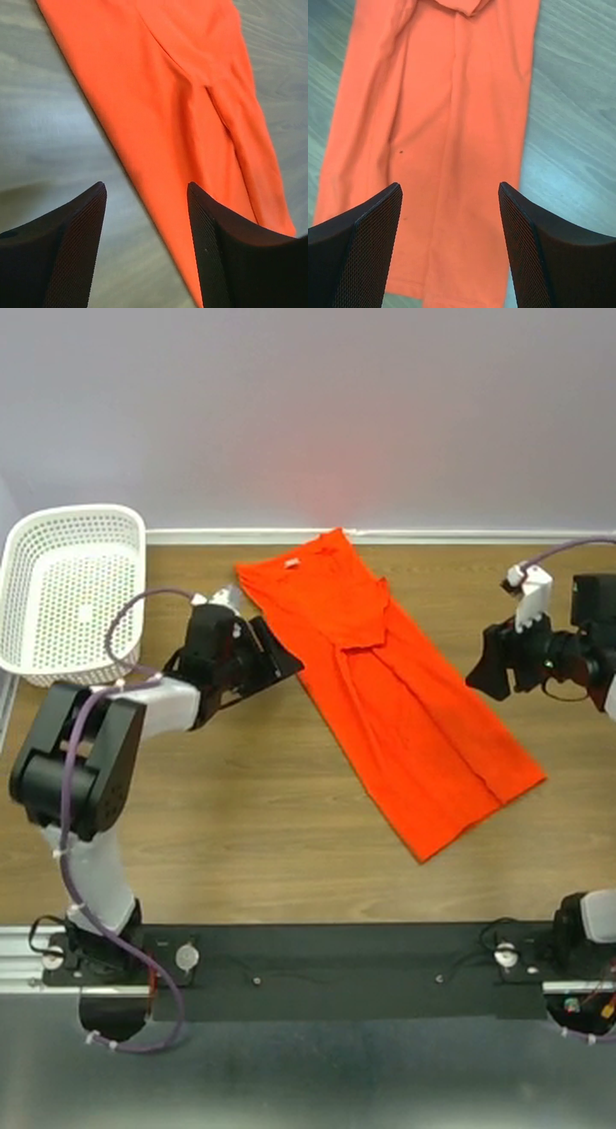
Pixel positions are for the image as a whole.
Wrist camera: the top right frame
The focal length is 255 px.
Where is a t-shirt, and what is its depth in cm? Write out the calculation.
Pixel: (444, 128)
Endpoints: (329, 135), (521, 159)
Size in pixels = sqrt((521 - 329)**2 + (159 - 135)**2) = 193 px
Actual size ~ 24.2 cm
Distance = focal length * actual size / size in pixels = 255 * 24.2 / 193 = 32.0 cm
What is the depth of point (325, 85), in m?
0.331
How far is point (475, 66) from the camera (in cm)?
29.9
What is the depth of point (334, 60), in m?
0.331
